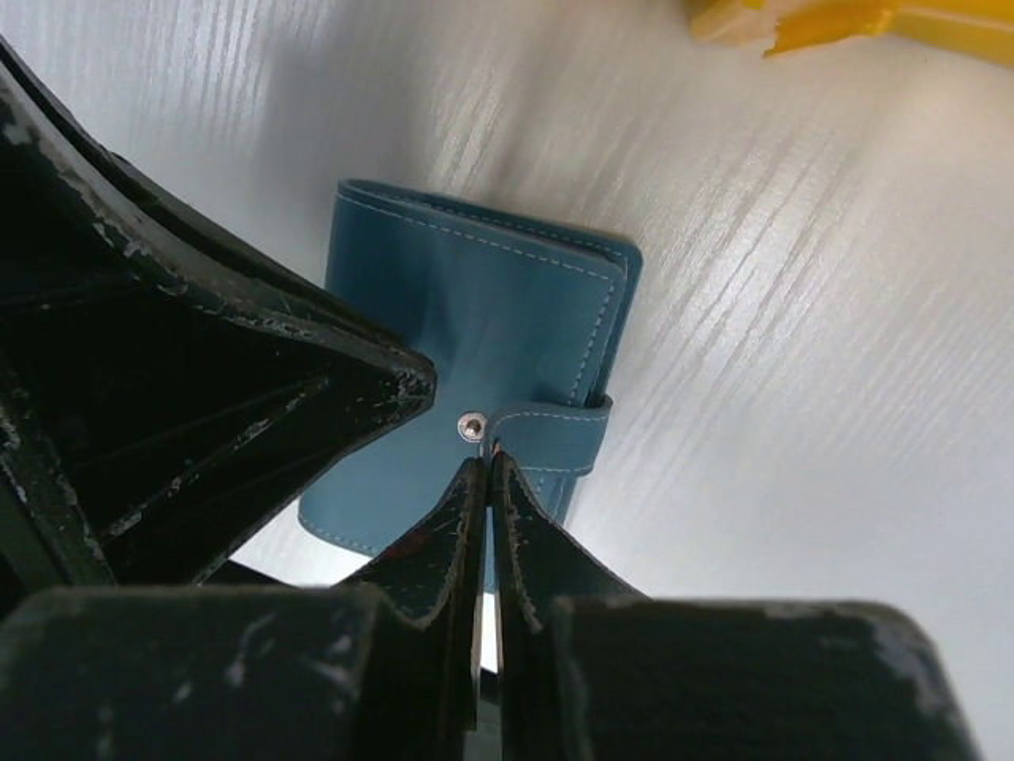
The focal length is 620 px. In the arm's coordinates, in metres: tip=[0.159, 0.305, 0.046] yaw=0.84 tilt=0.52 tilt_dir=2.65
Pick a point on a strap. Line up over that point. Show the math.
Strap: pixel (561, 441)
Spot straight below the gripper: (499, 443)
Offset right in the image ≈ 0.016 m
Offset up in the image ≈ 0.001 m
Image right, in the arm's axes = (cos(yaw), sin(yaw)) = (cos(0.84), sin(0.84)) = (0.667, 0.745)
Image up, in the arm's axes = (-sin(yaw), cos(yaw)) = (-0.745, 0.667)
Move = offset right × image right + offset up × image up = 0.016 × (0.667, 0.745) + 0.001 × (-0.745, 0.667) = (0.010, 0.013) m
New position = tip + move = (0.159, 0.305) + (0.010, 0.013) = (0.169, 0.318) m
Length of the move = √(0.010² + 0.013²) = 0.016 m
Lined up already (within 0.02 m)? 0.016 < 0.02, so yes
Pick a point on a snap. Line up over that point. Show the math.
Snap: pixel (472, 425)
Spot straight below the gripper: (499, 443)
Offset right in the image ≈ -0.008 m
Offset up in the image ≈ 0.003 m
Image right, in the arm's axes = (cos(yaw), sin(yaw)) = (cos(0.84), sin(0.84)) = (0.667, 0.745)
Image up, in the arm's axes = (-sin(yaw), cos(yaw)) = (-0.745, 0.667)
Move = offset right × image right + offset up × image up = -0.008 × (0.667, 0.745) + 0.003 × (-0.745, 0.667) = (-0.008, -0.004) m
New position = tip + move = (0.159, 0.305) + (-0.008, -0.004) = (0.151, 0.301) m
Length of the move = √((-0.008)² + (-0.004)²) = 0.009 m
Lined up already (within 0.02 m)? 0.009 < 0.02, so yes
